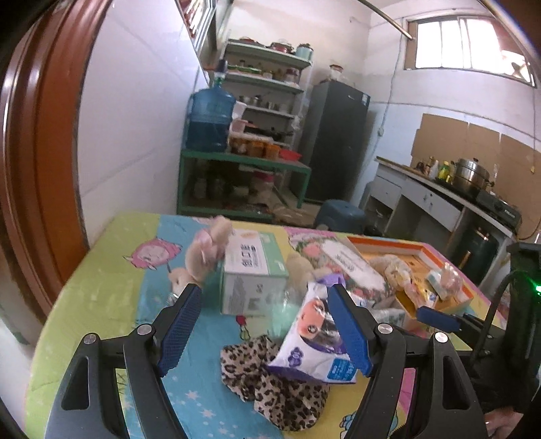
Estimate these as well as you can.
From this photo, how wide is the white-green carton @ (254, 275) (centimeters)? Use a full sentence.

To fit around the white-green carton @ (254, 275), the fingers should spread 6.4 centimeters.

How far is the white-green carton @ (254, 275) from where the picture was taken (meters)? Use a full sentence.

From where the picture was taken, the white-green carton @ (254, 275) is about 0.198 meters away.

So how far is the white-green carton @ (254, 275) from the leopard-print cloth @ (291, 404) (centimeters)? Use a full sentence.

The distance from the white-green carton @ (254, 275) to the leopard-print cloth @ (291, 404) is 12.8 centimeters.

